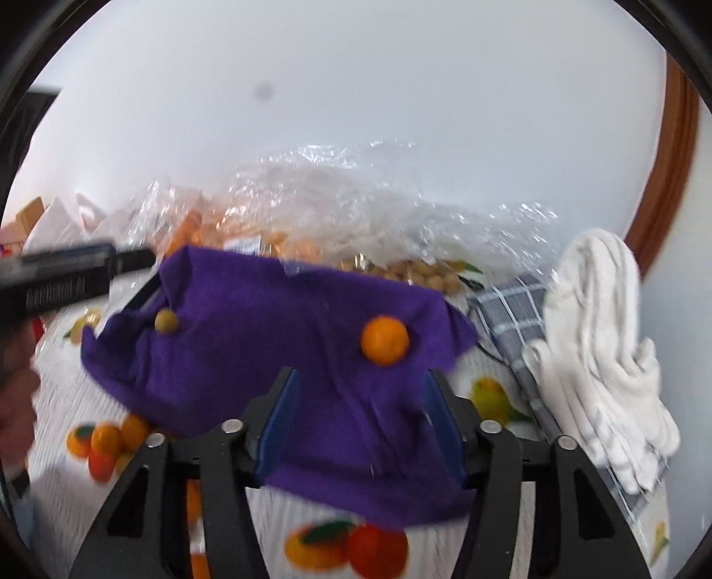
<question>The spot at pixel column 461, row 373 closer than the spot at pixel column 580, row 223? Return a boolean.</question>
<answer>true</answer>
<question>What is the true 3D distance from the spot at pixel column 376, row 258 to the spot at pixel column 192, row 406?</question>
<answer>23.2 centimetres</answer>
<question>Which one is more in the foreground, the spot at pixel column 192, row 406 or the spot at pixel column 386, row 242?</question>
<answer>the spot at pixel column 192, row 406</answer>
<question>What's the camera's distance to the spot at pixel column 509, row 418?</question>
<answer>21.4 centimetres</answer>
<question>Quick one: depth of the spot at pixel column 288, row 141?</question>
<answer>30.8 centimetres</answer>
